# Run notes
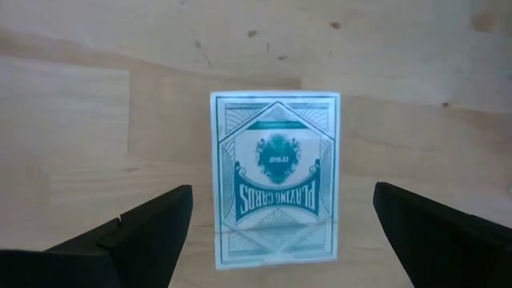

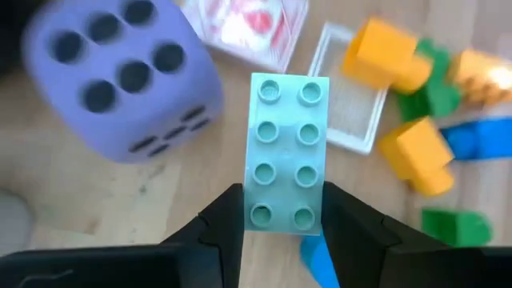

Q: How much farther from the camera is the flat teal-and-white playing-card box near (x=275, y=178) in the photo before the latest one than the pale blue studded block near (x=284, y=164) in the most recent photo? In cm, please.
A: 3.5 cm
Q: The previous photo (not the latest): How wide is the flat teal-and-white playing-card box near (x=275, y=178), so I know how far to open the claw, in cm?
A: 6.4 cm
